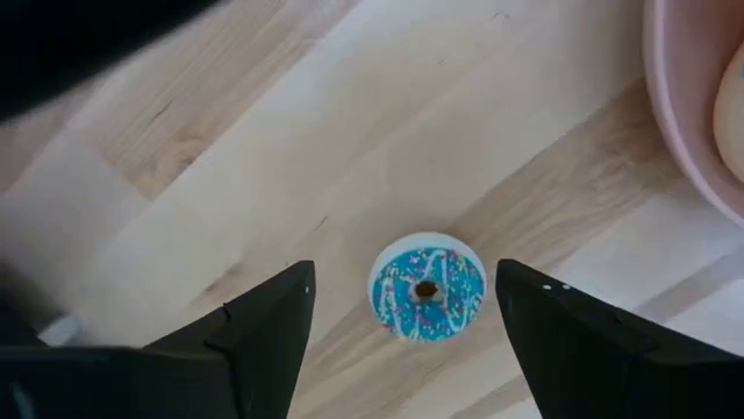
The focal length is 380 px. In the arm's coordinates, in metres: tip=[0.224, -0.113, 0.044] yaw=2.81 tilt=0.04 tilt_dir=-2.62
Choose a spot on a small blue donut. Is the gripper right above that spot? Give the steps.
Small blue donut: pixel (424, 289)
Where the gripper would land: (396, 217)
Offset right in the image ≈ 0.011 m
Offset up in the image ≈ -0.025 m
Image right, in the arm's axes = (cos(yaw), sin(yaw)) = (cos(2.81), sin(2.81)) = (-0.946, 0.326)
Image up, in the arm's axes = (-sin(yaw), cos(yaw)) = (-0.326, -0.946)
Move = offset right × image right + offset up × image up = 0.011 × (-0.946, 0.326) + (-0.025) × (-0.326, -0.946) = (-0.002, 0.027) m
Goal = tip + move = (0.224, -0.113) + (-0.002, 0.027) = (0.222, -0.086) m
Distance to move = √((-0.002)² + 0.027²) = 0.027 m
Lined up (within 0.02 m)? 0.027 ≥ 0.02, so no
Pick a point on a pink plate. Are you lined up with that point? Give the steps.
Pink plate: pixel (687, 105)
Where the gripper would land: (396, 217)
Offset right in the image ≈ 0.100 m
Offset up in the image ≈ 0.047 m
Image right, in the arm's axes = (cos(yaw), sin(yaw)) = (cos(2.81), sin(2.81)) = (-0.946, 0.326)
Image up, in the arm's axes = (-sin(yaw), cos(yaw)) = (-0.326, -0.946)
Move = offset right × image right + offset up × image up = 0.100 × (-0.946, 0.326) + 0.047 × (-0.326, -0.946) = (-0.110, -0.012) m
Goal = tip + move = (0.224, -0.113) + (-0.110, -0.012) = (0.114, -0.125) m
Distance to move = √((-0.110)² + (-0.012)²) = 0.111 m
Lined up (within 0.02 m)? 0.111 ≥ 0.02, so no
